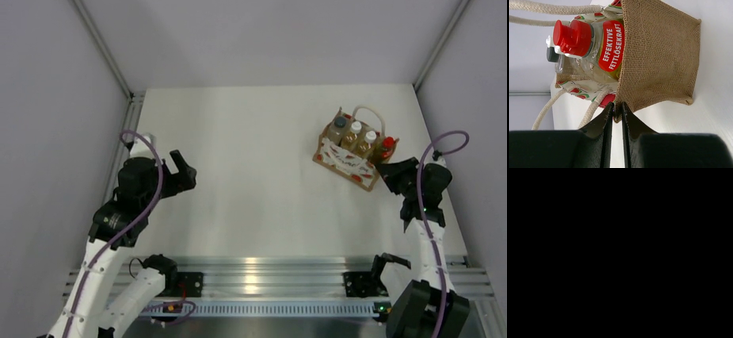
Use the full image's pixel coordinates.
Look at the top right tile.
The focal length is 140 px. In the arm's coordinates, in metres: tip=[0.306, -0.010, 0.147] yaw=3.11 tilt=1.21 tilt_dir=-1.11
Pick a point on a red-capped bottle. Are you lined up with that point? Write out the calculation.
Red-capped bottle: at (576, 33)
Spot straight below the gripper: (677, 102)
Error right in the image ≈ 0.014 m, after correcting for the viewing angle (in raw pixels, the point is left of the landing spot)
Error up in the image ≈ 0.057 m
Image right, in the arm's axes = (cos(yaw), sin(yaw)) = (cos(3.11), sin(3.11)) = (-1.000, 0.032)
Image up, in the arm's axes = (-sin(yaw), cos(yaw)) = (-0.032, -1.000)
Move = error right * image right + error up * image up = 0.014 * (-1.000, 0.032) + 0.057 * (-0.032, -1.000) = (-0.016, -0.057) m
New position = tip + move = (0.306, -0.010) + (-0.016, -0.057) = (0.290, -0.067) m
Length of the move = sqrt((-0.016)^2 + (-0.057)^2) = 0.059 m
Lined up (within 0.02 m)? 0.059 >= 0.02, so no
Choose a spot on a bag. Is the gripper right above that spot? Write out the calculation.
Bag: at (663, 56)
Spot straight below the gripper: (677, 102)
Error right in the image ≈ 0.027 m, after correcting for the viewing angle (in raw pixels, the point is left of the landing spot)
Error up in the image ≈ 0.056 m
Image right, in the arm's axes = (cos(yaw), sin(yaw)) = (cos(3.11), sin(3.11)) = (-1.000, 0.032)
Image up, in the arm's axes = (-sin(yaw), cos(yaw)) = (-0.032, -1.000)
Move = error right * image right + error up * image up = 0.027 * (-1.000, 0.032) + 0.056 * (-0.032, -1.000) = (-0.029, -0.055) m
New position = tip + move = (0.306, -0.010) + (-0.029, -0.055) = (0.277, -0.065) m
Length of the move = sqrt((-0.029)^2 + (-0.055)^2) = 0.062 m
Lined up (within 0.02 m)? 0.062 >= 0.02, so no
